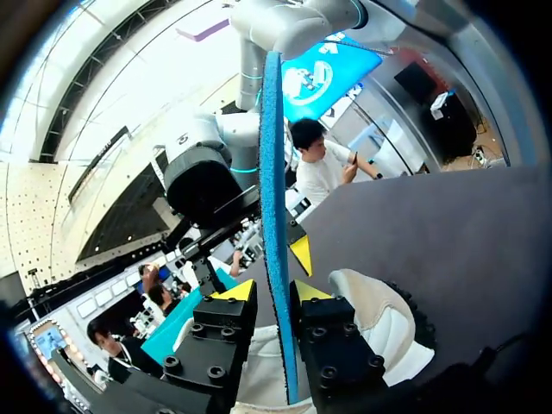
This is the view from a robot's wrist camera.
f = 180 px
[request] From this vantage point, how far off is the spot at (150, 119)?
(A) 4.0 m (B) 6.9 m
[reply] (A)
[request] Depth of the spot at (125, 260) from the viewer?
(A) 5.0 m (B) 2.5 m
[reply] (A)
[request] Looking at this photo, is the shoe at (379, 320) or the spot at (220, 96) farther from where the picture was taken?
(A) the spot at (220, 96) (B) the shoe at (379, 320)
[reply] (A)
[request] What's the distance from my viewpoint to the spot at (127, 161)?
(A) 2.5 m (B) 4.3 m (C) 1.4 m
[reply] (B)
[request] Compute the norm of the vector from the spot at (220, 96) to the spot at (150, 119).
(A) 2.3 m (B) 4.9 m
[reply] (A)
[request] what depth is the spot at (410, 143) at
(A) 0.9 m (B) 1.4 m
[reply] (B)
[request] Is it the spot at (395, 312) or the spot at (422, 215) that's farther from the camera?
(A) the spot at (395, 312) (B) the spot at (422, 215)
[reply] (B)
